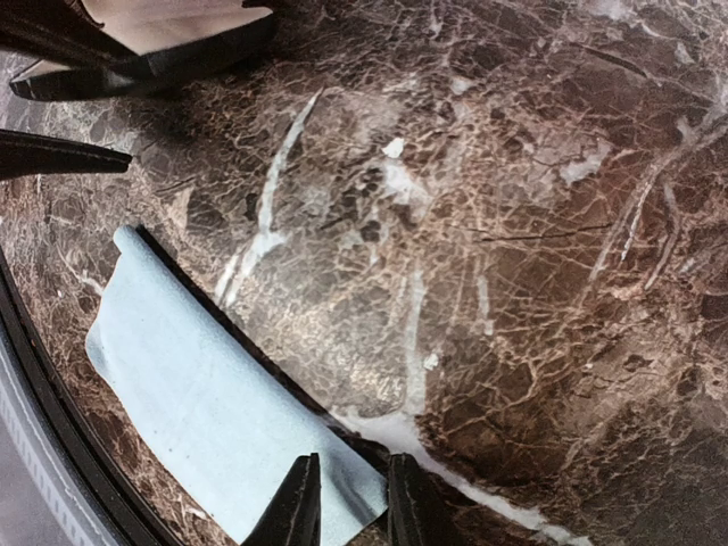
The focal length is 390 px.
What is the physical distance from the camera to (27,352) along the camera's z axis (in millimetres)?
189

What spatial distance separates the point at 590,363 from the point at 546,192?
42 millimetres

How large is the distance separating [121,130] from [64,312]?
0.321 ft

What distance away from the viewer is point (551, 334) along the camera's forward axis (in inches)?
3.25

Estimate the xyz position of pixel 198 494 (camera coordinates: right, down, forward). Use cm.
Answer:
(-5.8, 8.3, 12.3)

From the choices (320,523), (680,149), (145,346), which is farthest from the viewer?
(145,346)

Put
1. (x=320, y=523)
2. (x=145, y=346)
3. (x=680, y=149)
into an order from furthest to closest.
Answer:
(x=145, y=346), (x=320, y=523), (x=680, y=149)

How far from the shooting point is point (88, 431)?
15.7 centimetres

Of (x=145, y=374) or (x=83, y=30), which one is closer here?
(x=83, y=30)

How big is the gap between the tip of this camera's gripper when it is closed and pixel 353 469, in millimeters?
4

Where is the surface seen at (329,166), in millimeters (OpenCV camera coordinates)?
(-7, -30, 105)

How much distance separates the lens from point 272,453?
10.9 cm

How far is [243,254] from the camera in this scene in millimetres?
116

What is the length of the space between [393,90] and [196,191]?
0.241ft

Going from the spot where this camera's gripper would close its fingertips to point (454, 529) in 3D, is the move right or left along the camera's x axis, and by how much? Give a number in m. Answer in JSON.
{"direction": "right", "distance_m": 0.018}

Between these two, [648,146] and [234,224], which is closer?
[648,146]

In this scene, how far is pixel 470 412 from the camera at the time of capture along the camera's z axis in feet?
0.294

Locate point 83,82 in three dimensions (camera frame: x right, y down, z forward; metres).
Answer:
(-0.075, -0.053, 0.081)

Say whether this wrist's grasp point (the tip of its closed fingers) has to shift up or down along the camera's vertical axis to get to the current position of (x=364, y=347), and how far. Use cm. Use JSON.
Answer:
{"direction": "up", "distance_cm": 3.3}

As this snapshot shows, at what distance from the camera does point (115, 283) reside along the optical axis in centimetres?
14.2

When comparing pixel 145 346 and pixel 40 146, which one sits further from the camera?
pixel 145 346

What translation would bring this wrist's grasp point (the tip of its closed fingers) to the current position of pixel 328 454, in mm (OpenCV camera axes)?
(-7, -2, 7)

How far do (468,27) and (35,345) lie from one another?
0.884 ft

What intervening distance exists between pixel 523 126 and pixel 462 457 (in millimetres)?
84

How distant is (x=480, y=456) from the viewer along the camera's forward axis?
8.8 cm

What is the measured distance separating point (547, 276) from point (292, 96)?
8.9 centimetres

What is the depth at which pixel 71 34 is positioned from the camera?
0.068 metres
